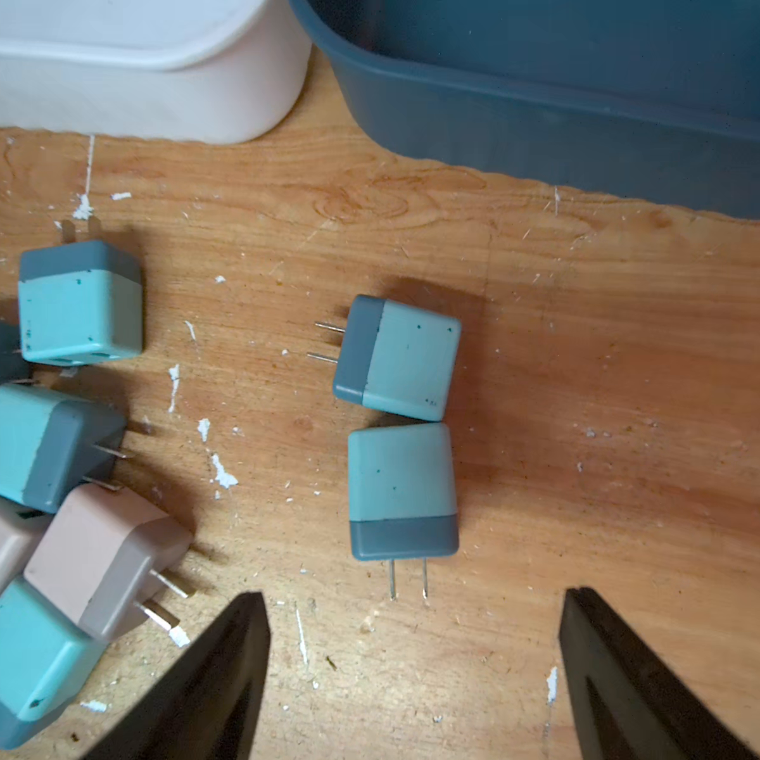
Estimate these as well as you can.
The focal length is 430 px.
Which side border of the image, left or right, has more space between it and the light blue plug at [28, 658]?
=> right
Splitting the photo into two halves along a vertical line through the gripper, is the light blue plug found in the right or left part?
=> left
